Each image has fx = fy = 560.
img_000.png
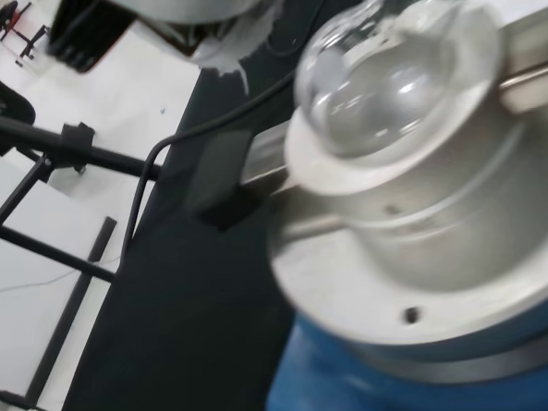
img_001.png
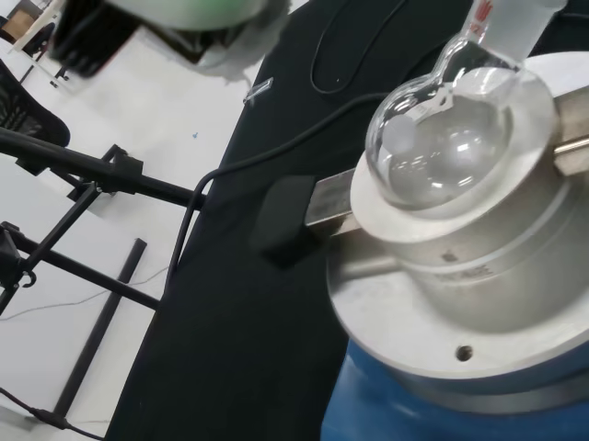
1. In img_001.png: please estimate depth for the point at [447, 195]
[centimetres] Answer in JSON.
{"answer_cm": 18.1}
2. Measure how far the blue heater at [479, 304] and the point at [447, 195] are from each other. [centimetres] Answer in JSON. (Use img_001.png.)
{"answer_cm": 3.8}
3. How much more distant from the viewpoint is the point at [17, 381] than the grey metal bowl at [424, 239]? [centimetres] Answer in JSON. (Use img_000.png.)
{"answer_cm": 203.3}
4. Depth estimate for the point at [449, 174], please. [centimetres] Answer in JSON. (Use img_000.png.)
{"answer_cm": 15.3}
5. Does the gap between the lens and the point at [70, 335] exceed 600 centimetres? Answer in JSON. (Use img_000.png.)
{"answer": false}
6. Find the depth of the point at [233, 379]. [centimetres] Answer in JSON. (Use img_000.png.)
{"answer_cm": 33.7}
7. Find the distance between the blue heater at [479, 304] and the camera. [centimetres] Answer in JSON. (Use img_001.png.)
{"answer_cm": 18.5}
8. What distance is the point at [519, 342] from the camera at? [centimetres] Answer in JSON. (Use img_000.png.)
{"answer_cm": 14.9}
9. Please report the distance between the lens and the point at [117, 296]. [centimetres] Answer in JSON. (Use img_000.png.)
{"answer_cm": 49.9}
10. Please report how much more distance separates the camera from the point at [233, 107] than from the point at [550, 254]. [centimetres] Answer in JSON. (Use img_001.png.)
{"answer_cm": 280.5}
